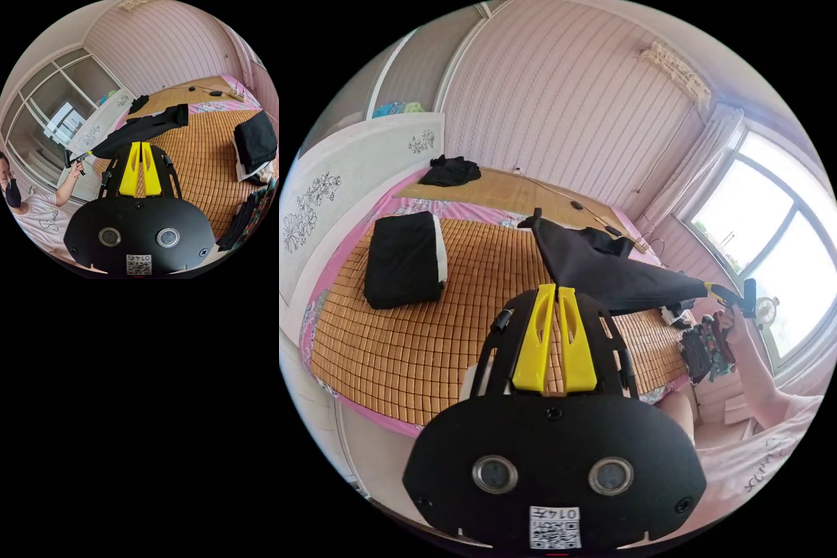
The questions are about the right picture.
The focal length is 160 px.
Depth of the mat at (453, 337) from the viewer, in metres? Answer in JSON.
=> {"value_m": 0.374}
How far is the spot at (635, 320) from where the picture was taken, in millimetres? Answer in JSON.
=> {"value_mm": 698}
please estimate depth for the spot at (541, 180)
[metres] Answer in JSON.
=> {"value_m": 1.434}
